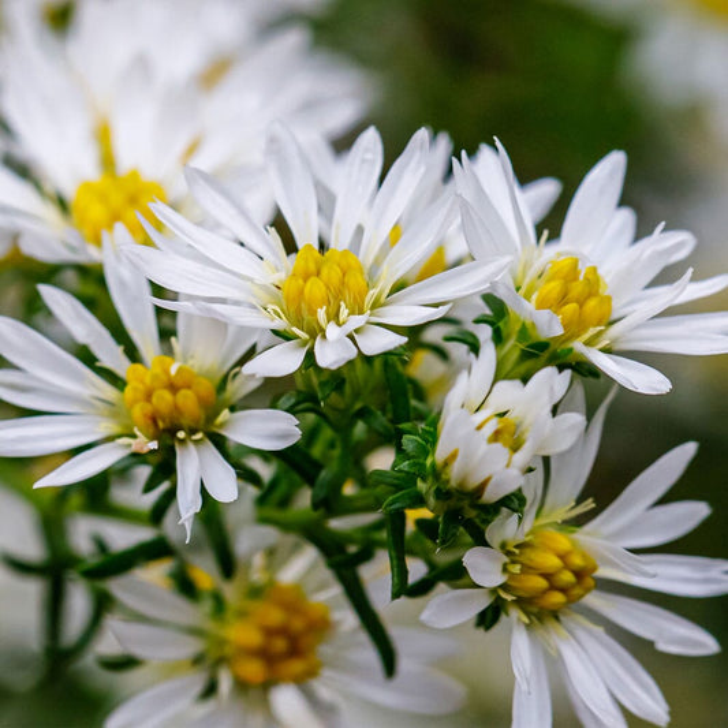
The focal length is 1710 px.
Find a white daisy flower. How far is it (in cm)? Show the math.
Location: (323, 264)
Endpoints: (140, 267), (500, 261)
Apparent size = √((500 − 140)² + (267 − 261)²) = 360 px
True size ≈ 1.4 cm
Distance = focal length × true size / apparent size = 1710 × 1.4 / 360 = 6.7 cm
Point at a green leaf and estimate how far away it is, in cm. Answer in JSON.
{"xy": [126, 559], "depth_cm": 7.0}
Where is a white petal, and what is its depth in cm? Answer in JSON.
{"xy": [130, 295], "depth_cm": 6.9}
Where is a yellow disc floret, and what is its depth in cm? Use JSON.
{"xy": [275, 638], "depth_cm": 7.7}
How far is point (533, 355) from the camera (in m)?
0.065
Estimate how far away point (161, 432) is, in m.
0.067
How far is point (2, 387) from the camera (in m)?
0.066
